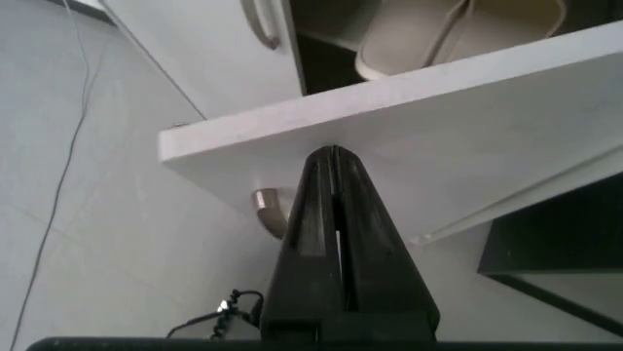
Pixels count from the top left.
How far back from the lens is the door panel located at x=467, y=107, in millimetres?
172 millimetres
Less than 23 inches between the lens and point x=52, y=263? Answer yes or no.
no
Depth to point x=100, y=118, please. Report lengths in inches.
43.9 inches
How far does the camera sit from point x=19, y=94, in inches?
48.1 inches
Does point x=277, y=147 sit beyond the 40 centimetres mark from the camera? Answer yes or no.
no
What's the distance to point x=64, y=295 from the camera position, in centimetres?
96.0 centimetres
